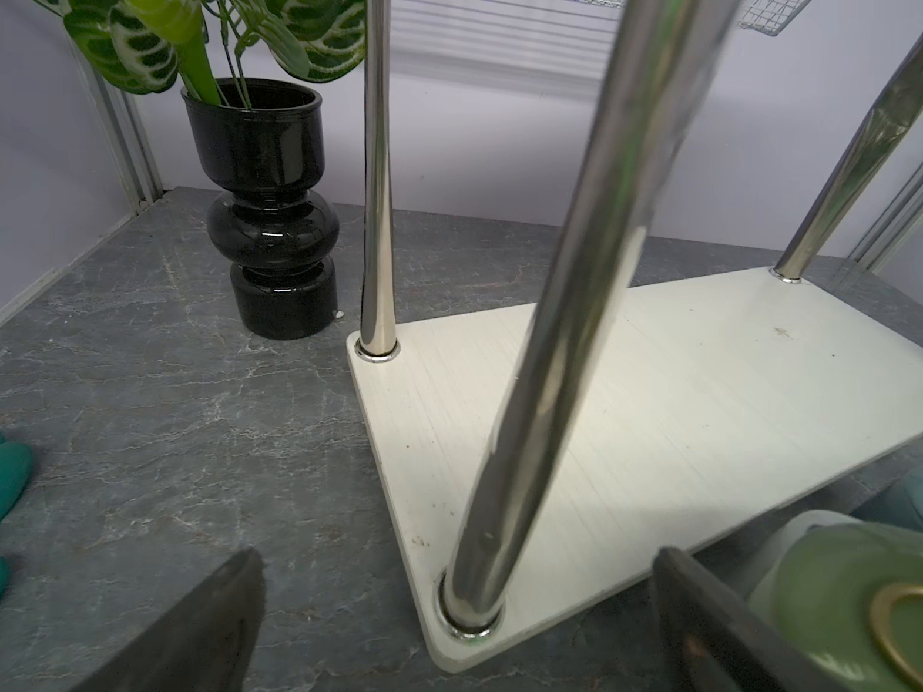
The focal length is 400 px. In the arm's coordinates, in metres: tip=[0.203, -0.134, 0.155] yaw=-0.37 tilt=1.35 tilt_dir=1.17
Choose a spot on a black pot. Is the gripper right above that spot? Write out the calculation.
Black pot: at (273, 224)
Spot straight below the gripper: below the image
Gap right in the image ≈ -0.131 m
Gap up in the image ≈ 0.254 m
Image right, in the arm's axes = (cos(yaw), sin(yaw)) = (cos(-0.37), sin(-0.37)) = (0.932, -0.362)
Image up, in the arm's axes = (-sin(yaw), cos(yaw)) = (0.362, 0.932)
Move = gap right × image right + gap up × image up = -0.131 × (0.932, -0.362) + 0.254 × (0.362, 0.932) = (-0.030, 0.284) m
Goal = tip + move = (0.203, -0.134) + (-0.030, 0.284) = (0.173, 0.150) m
Distance to move = √((-0.030)² + 0.284²) = 0.286 m
Lined up (within 0.02 m)? 0.286 ≥ 0.02, so no
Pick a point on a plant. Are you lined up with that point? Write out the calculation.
Plant: at (128, 54)
Spot straight below the gripper: below the image
Gap right in the image ≈ -0.158 m
Gap up in the image ≈ 0.180 m
Image right, in the arm's axes = (cos(yaw), sin(yaw)) = (cos(-0.37), sin(-0.37)) = (0.932, -0.362)
Image up, in the arm's axes = (-sin(yaw), cos(yaw)) = (0.362, 0.932)
Move = gap right × image right + gap up × image up = -0.158 × (0.932, -0.362) + 0.180 × (0.362, 0.932) = (-0.082, 0.225) m
Goal = tip + move = (0.203, -0.134) + (-0.082, 0.225) = (0.121, 0.091) m
Distance to move = √((-0.082)² + 0.225²) = 0.239 m
Lined up (within 0.02 m)? 0.239 ≥ 0.02, so no
